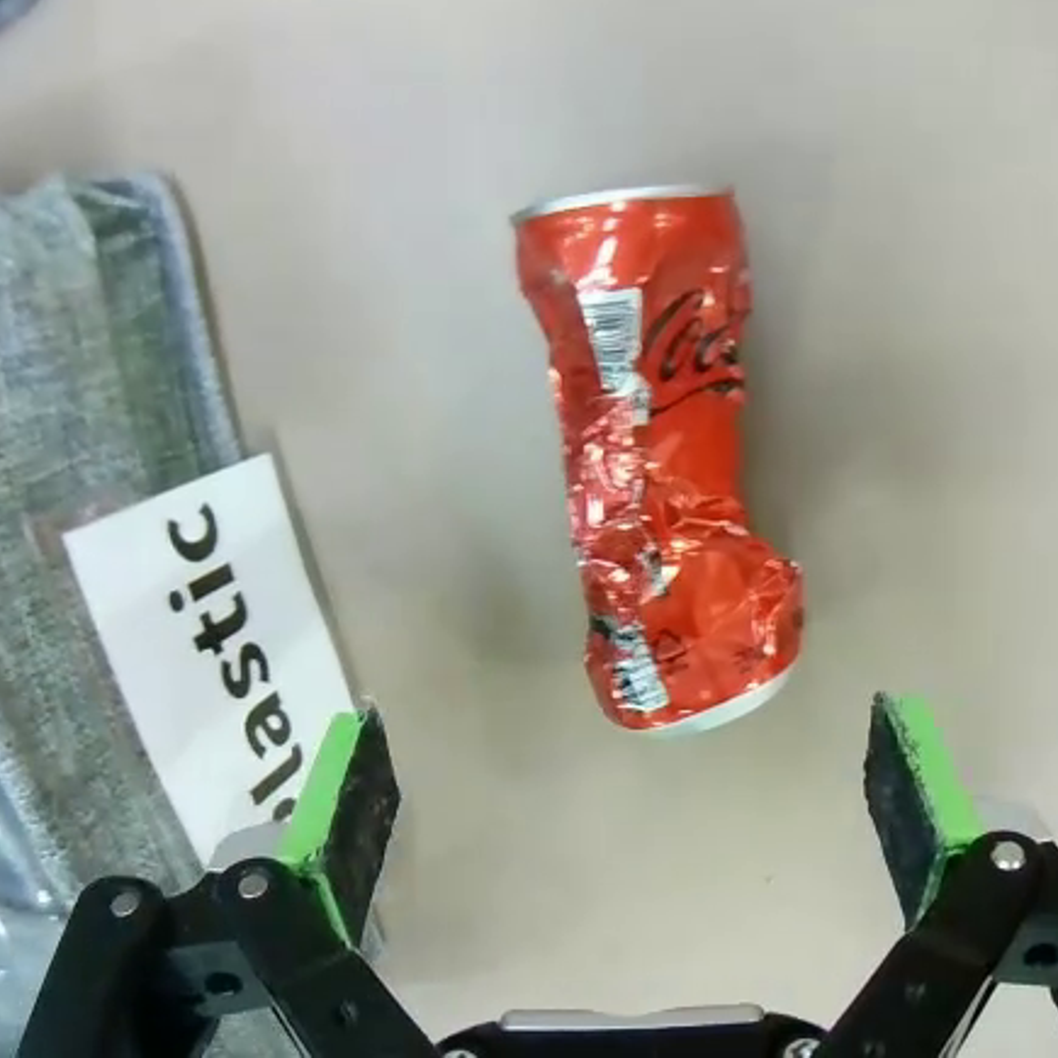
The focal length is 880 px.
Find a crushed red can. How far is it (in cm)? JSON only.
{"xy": [633, 273], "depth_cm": 17.0}
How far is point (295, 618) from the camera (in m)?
0.228
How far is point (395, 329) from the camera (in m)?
0.223
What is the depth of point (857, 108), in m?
0.205
